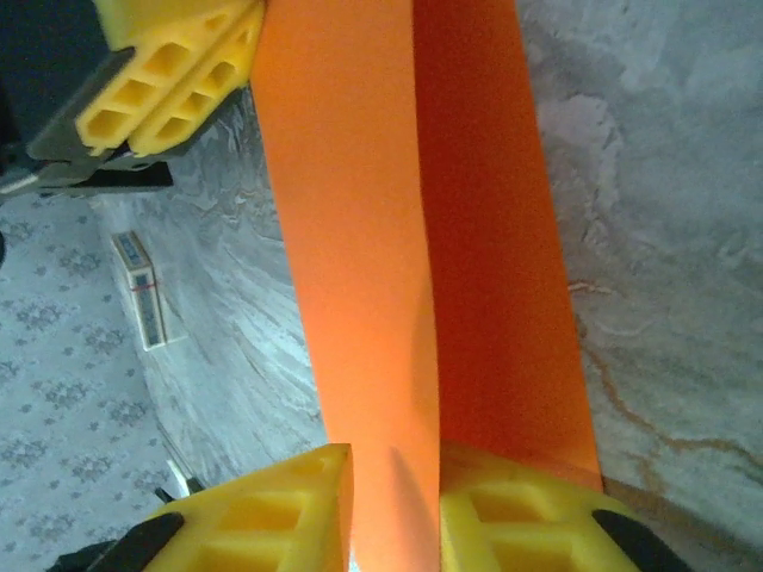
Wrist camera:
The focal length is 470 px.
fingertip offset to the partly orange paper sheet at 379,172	left 0.2 centimeters, up 5.0 centimeters, forward 3.9 centimeters
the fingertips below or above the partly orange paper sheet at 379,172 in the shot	below
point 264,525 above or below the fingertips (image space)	below
